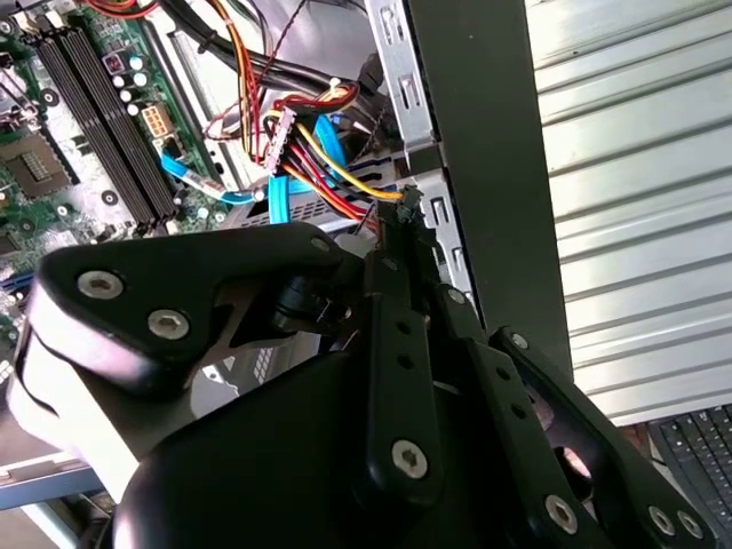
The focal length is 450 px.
From the camera's viewpoint, the closer of the spot at pixel (671, 421) and the spot at pixel (235, 343) is the spot at pixel (235, 343).
The direct distance between the spot at pixel (671, 421) and the spot at pixel (238, 371) works out to 22.1 in.
As for the spot at pixel (730, 374) and the spot at pixel (181, 517), the farther away is the spot at pixel (730, 374).
